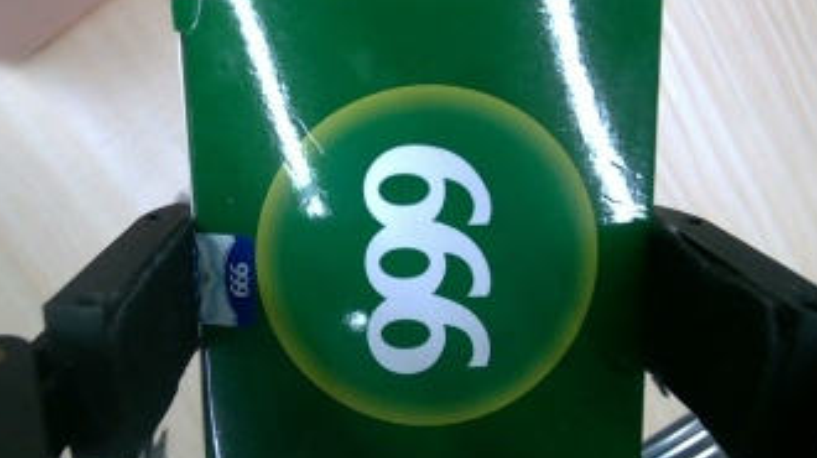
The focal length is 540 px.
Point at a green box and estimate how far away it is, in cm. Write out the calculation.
Location: (422, 115)
Endpoints: (238, 236), (644, 236)
Size in the image = 644 - 238 = 406 px
Actual size ~ 6.5 cm
Distance from the camera = focal length * actual size / size in the image = 540 * 6.5 / 406 = 8.6 cm
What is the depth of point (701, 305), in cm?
7.5
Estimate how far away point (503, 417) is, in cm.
8.9
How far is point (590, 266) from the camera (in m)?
0.085
